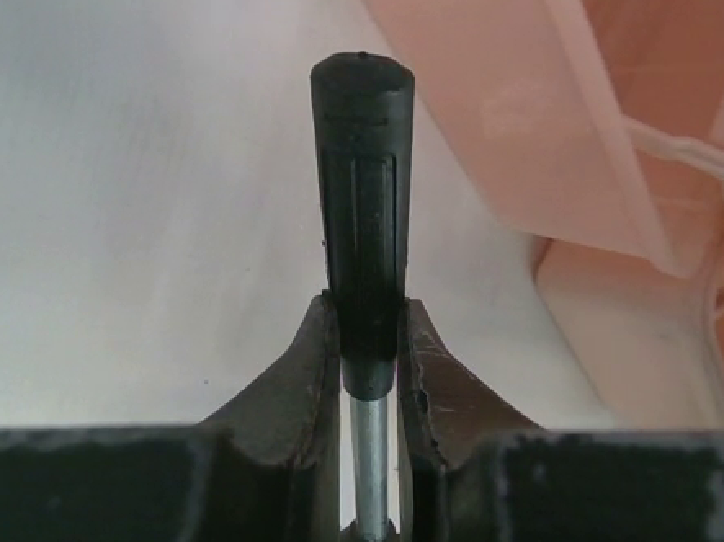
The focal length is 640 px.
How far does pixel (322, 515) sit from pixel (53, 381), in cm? approx 15.4 cm
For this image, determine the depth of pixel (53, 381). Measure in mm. Roughly 203 mm.
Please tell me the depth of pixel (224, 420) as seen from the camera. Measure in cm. Depth: 8.3 cm.
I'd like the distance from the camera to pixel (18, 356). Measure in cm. Maybe 19.5 cm.
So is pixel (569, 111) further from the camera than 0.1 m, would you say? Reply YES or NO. YES
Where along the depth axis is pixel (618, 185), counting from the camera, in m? Roughly 0.258 m from the viewpoint.
